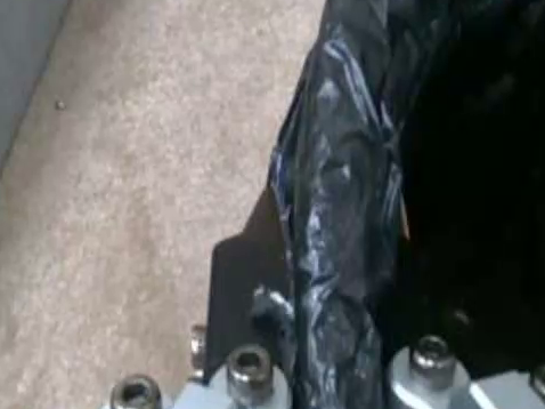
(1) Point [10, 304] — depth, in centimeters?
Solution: 46.0 cm
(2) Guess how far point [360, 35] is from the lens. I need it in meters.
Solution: 0.128 m
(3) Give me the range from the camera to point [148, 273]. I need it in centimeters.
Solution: 46.0 cm
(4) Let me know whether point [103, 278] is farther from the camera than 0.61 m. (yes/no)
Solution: no
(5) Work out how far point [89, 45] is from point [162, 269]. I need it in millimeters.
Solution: 231 mm
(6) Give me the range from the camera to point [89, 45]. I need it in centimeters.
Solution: 58.2 cm
